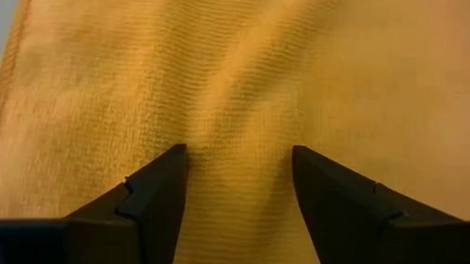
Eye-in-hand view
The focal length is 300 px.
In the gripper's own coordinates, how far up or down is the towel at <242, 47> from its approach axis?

The TCP, moving up or down in the gripper's own frame to center on the towel at <242, 47>, needs to go 3.7 centimeters up.

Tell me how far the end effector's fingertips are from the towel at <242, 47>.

The towel at <242, 47> is located 4.4 centimeters from the end effector's fingertips.

